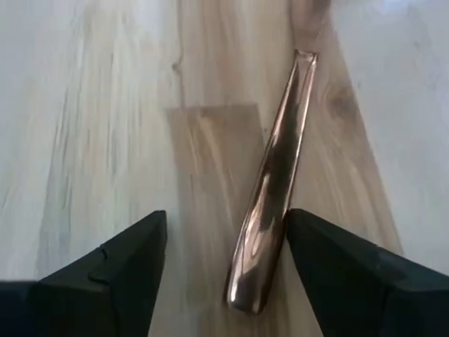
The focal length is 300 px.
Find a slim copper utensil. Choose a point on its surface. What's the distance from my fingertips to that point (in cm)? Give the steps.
Where the fingertips would meet: pixel (230, 224), depth ≈ 11.0 cm
Slim copper utensil: pixel (263, 230), depth ≈ 10.5 cm
Forward = object depth - fingertip depth = 10.5 - 11.0 = -0.5 cm
Right of the fingertips ≈ 1.1 cm
Down from the fingertips ≈ 0.1 cm
Straight-line distance = √(forward² + right² + down²) = √((-0.5)² + 1.1² + 0.1²) = 1.2 cm
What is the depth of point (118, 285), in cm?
6.1
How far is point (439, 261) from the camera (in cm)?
10.3
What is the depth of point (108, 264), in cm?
6.6
